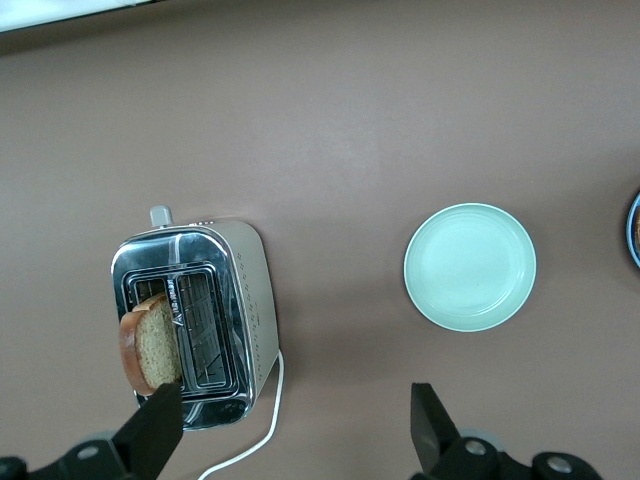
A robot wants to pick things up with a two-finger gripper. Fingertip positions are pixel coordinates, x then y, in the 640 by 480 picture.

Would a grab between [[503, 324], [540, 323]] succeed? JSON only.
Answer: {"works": false, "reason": "misses"}

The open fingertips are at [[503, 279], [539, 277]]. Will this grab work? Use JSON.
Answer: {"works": true}

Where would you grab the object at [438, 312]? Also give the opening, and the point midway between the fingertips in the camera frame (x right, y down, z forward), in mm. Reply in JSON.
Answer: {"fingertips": [[430, 326], [444, 302]], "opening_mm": 44, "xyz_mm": [182, 112, 616]}

